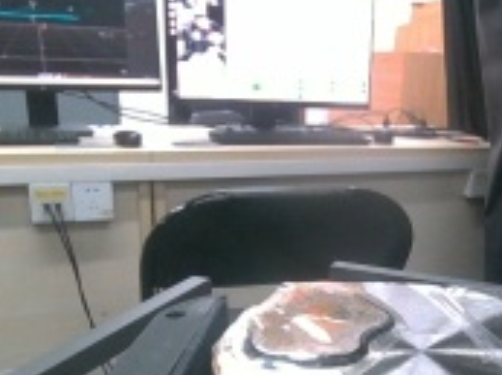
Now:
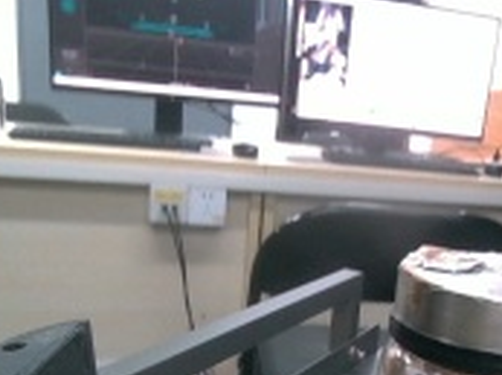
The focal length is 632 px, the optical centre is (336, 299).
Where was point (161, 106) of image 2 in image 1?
[32, 97]
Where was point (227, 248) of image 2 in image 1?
[121, 241]
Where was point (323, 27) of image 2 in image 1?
[195, 3]
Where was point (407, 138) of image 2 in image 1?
[295, 110]
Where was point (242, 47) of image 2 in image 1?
[112, 30]
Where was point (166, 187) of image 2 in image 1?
[46, 185]
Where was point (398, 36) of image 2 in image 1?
[274, 9]
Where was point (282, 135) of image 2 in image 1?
[172, 116]
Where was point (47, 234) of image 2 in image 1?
out of view
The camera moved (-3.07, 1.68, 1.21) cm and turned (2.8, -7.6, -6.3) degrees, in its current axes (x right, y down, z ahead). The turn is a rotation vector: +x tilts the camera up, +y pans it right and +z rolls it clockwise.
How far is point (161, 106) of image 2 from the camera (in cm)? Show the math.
Match in image 1: (32, 97)
Lens distortion: small
Without the rotation = (32, 97) rotated by (-2.8, 7.6, 6.3) degrees = (153, 114)
Disparity in x = 153 - 161 = -8 px, too small to triangulate
Depth by eye ~ 175.8 cm
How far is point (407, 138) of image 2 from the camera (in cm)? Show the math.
Match in image 1: (295, 110)
Lens distortion: small
Without the rotation = (295, 110) rotated by (-2.8, 7.6, 6.3) degrees = (398, 144)
Disparity in x = 398 - 407 = -9 px, too small to triangulate
Depth by eye ~ 192.8 cm
